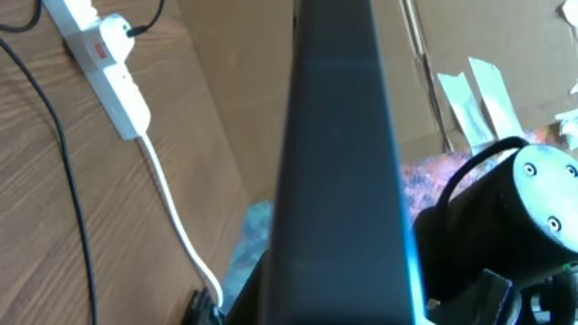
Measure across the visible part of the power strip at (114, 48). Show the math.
True size ≈ 6.5 cm
Edges: (82, 67), (132, 38)
Size in pixels = √((132 − 82)² + (67 − 38)²) = 58 px
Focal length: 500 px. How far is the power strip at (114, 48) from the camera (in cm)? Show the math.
Depth = focal length × true size ÷ size in pixels = 500 × 6.5 ÷ 58 = 56.0 cm
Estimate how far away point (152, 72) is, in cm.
77.4
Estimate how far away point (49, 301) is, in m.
0.42
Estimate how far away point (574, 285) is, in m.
0.28
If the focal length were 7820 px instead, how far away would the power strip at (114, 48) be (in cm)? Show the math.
Depth = focal length × true size ÷ size in pixels = 7820 × 6.5 ÷ 58 = 876.4 cm
